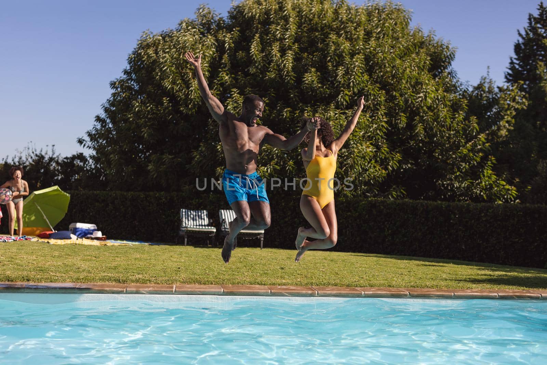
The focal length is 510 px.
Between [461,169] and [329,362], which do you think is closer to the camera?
[329,362]

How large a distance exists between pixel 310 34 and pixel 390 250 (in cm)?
993

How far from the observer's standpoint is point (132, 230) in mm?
21438

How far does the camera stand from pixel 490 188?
75.2 feet

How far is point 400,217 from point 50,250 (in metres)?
11.7

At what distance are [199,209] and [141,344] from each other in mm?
13541

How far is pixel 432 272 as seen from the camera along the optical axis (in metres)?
12.5

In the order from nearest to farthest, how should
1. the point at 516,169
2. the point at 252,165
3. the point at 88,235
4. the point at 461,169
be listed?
the point at 252,165 → the point at 88,235 → the point at 461,169 → the point at 516,169

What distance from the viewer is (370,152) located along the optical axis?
63.5ft

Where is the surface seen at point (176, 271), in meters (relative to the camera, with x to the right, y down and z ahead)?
(-2.04, 1.87, 10.81)

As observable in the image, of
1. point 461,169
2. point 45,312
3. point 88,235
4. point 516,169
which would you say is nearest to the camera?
point 45,312

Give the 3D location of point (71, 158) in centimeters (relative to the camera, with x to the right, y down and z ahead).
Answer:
(-1141, -135, 2895)

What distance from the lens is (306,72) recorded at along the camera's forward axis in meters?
21.0

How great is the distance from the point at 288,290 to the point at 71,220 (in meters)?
16.3

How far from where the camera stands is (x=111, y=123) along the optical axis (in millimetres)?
26281

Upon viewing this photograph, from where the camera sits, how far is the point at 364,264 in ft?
45.4

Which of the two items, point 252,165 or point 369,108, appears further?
point 369,108

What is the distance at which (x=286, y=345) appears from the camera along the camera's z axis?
7.52m

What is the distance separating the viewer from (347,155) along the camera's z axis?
61.0 ft

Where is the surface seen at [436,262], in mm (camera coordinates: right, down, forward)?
(5011, 2450, 15789)

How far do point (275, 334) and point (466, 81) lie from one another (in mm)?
27993

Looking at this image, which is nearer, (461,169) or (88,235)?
(88,235)

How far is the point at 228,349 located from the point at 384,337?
7.97 feet
